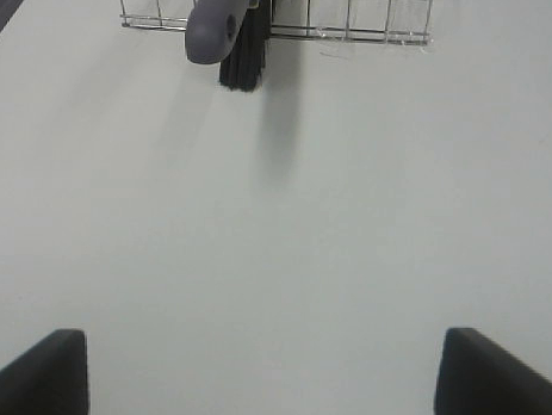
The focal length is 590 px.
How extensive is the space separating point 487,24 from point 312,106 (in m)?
0.206

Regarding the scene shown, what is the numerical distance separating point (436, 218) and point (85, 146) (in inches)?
11.21

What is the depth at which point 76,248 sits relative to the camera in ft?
1.390

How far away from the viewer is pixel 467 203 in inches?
17.56

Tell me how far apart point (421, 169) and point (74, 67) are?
32.8 cm

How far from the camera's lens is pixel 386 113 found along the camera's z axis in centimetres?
50.9

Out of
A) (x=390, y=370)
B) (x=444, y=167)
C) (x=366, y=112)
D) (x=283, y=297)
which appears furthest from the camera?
(x=366, y=112)

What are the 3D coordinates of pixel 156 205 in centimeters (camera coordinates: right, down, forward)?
(-9.0, -0.1, 44.8)

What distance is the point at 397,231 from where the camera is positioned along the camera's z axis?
0.429 metres

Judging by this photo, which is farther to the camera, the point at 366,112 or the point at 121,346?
the point at 366,112

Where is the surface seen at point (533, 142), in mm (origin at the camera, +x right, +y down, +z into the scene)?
(205, -52, 484)

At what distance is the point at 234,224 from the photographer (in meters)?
0.436

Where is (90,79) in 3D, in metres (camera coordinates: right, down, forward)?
(-0.169, -0.117, 0.543)

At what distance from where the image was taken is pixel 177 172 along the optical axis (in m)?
0.470

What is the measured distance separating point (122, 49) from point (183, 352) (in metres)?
0.325

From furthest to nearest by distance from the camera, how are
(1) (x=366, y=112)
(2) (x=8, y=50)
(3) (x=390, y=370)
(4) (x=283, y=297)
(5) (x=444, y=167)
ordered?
(2) (x=8, y=50) > (1) (x=366, y=112) > (5) (x=444, y=167) > (4) (x=283, y=297) > (3) (x=390, y=370)

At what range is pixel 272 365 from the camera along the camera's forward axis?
1.200 ft

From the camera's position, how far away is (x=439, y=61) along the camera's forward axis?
55.2cm

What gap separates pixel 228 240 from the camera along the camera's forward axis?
427 millimetres

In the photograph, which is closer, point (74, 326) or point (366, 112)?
point (74, 326)

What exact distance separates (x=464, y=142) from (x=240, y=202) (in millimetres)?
189

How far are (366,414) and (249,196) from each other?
0.182 metres

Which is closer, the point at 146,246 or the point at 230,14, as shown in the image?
the point at 230,14
